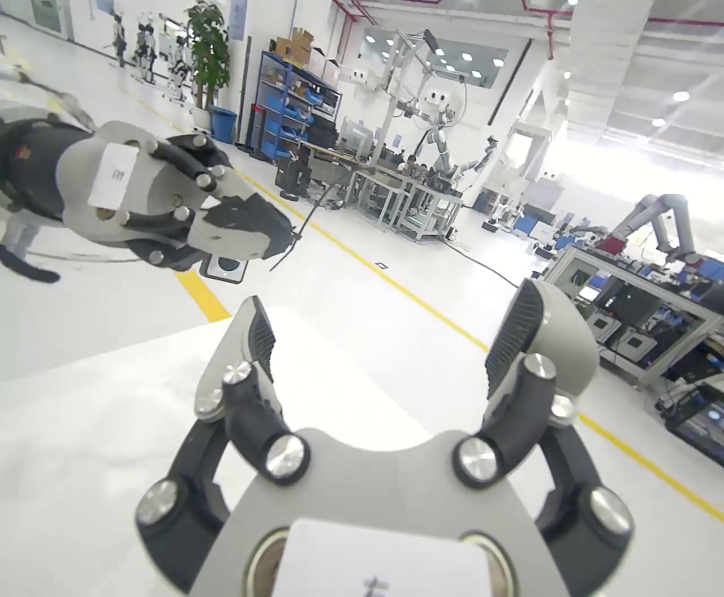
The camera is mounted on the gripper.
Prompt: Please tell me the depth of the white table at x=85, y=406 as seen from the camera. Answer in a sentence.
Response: The z-distance from the camera to the white table at x=85, y=406 is 0.286 m.

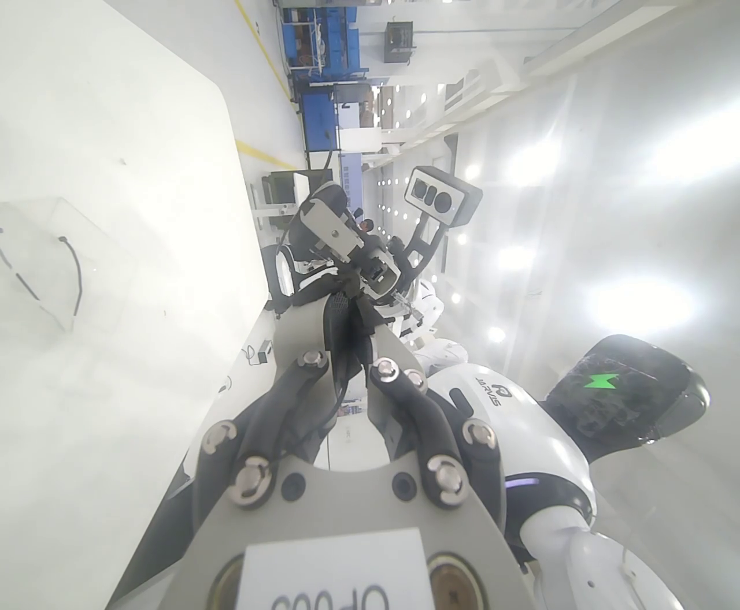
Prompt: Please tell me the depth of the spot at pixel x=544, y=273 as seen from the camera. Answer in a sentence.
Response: The z-distance from the camera to the spot at pixel x=544, y=273 is 4.209 m.

